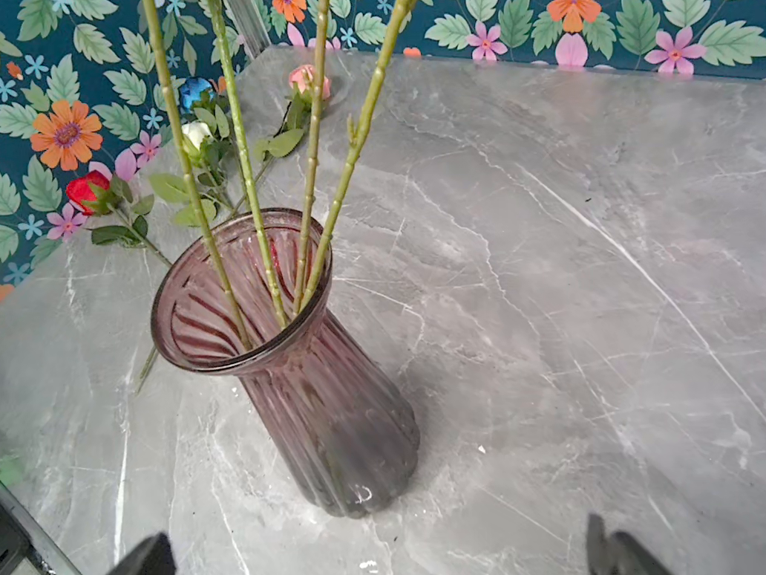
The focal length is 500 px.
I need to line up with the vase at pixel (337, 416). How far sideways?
left by 0.023 meters
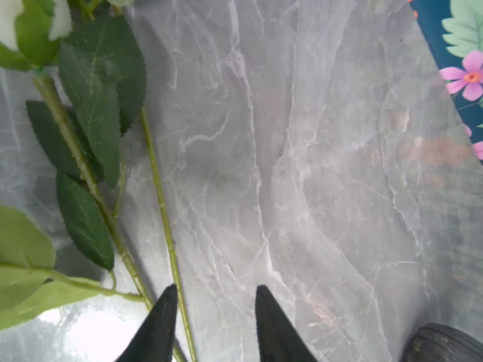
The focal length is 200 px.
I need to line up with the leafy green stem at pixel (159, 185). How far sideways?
left by 0.038 meters
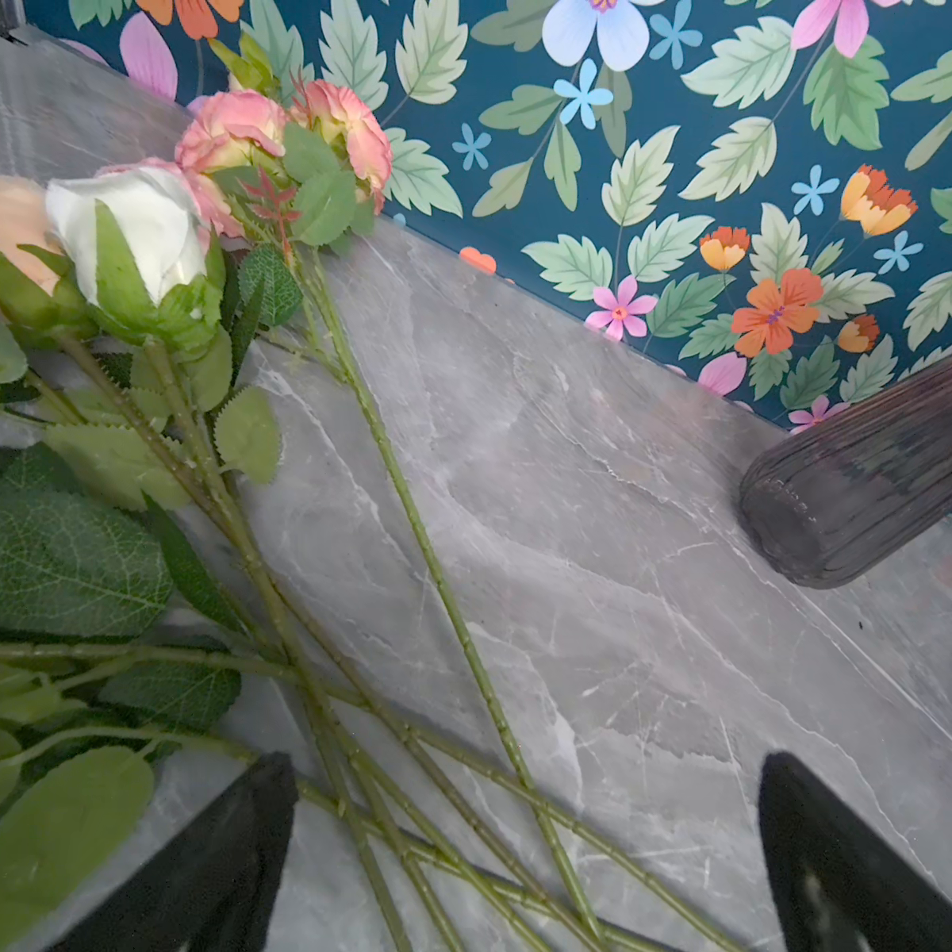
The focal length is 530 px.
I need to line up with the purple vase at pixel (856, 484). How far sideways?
right by 0.208 meters
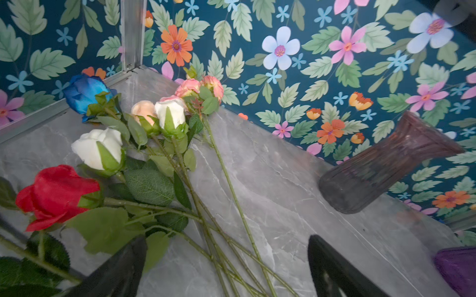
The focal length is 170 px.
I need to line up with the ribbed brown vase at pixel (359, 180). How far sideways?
right by 0.275 meters
